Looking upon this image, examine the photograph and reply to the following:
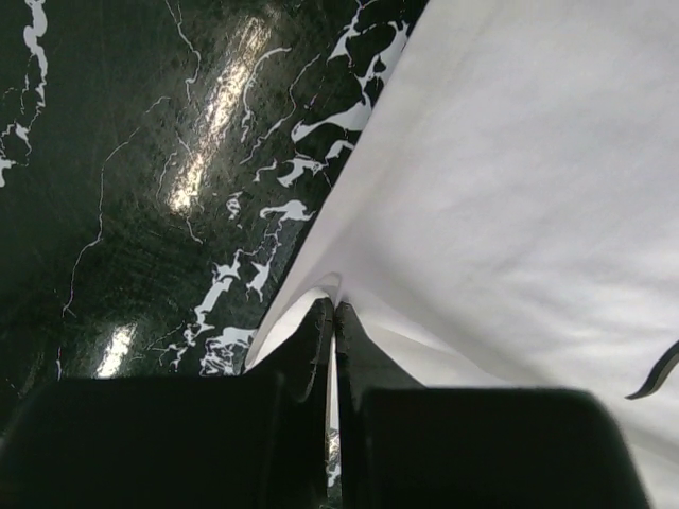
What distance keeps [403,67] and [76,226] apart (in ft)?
0.516

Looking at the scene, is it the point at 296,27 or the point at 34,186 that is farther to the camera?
the point at 34,186

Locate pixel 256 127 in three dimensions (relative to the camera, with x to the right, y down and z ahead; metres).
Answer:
(-0.034, -0.052, 0.164)

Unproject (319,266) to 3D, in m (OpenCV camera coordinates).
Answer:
(-0.010, 0.004, 0.195)

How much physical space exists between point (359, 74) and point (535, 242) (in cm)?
10.7

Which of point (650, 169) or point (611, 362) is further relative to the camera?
point (611, 362)

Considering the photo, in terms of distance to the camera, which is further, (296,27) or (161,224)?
(161,224)

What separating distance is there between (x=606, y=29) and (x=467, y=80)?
5.1cm

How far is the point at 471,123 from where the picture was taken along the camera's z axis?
0.163 meters

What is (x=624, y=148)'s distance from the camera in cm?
16.7

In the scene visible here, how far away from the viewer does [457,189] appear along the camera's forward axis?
17.6 cm

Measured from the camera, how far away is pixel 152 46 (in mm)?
150

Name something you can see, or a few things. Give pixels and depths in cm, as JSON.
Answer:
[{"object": "white t-shirt", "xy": [509, 180], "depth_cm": 17.4}]

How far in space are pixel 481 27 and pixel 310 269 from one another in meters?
0.120

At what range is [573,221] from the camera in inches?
7.18

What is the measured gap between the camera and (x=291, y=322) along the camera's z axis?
0.693ft

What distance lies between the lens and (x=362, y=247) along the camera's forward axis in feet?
0.621

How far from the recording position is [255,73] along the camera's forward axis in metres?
0.155
